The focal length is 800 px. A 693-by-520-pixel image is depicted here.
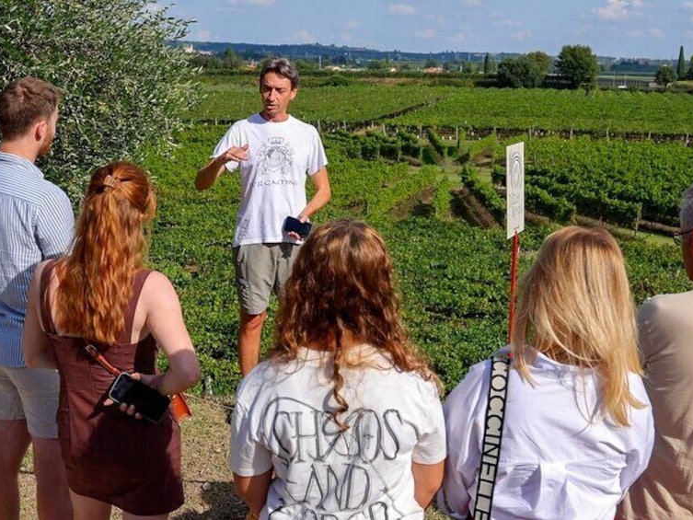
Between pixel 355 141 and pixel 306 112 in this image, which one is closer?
pixel 355 141

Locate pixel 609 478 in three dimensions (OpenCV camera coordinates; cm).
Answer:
(87, 72, 266)

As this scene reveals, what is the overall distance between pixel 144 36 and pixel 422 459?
528 centimetres

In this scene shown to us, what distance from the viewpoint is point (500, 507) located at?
8.62ft

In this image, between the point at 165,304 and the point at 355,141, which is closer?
the point at 165,304

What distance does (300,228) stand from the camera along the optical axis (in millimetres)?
5244

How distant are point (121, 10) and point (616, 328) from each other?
5.36 metres

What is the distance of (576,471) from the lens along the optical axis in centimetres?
260

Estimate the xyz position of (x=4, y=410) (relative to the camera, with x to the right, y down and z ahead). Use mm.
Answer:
(-1600, 701, 3734)

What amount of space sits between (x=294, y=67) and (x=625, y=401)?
11.3ft

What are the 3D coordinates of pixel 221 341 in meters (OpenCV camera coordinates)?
(-1.50, 0.98, 9.61)

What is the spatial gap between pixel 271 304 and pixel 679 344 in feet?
29.1

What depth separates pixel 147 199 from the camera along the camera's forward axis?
3.06 meters

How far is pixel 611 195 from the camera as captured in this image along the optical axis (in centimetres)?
2454

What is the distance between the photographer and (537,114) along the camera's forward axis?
6400 centimetres

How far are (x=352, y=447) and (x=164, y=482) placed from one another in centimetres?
105

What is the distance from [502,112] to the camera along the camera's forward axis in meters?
64.3

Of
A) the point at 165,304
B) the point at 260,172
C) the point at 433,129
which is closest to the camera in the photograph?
the point at 165,304

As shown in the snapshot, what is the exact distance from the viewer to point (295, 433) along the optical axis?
2468 mm

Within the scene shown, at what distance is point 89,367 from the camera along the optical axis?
119 inches

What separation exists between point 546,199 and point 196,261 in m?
12.0

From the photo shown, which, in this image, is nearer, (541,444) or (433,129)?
(541,444)

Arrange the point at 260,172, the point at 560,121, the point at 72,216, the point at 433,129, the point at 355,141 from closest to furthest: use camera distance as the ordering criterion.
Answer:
the point at 72,216
the point at 260,172
the point at 355,141
the point at 433,129
the point at 560,121
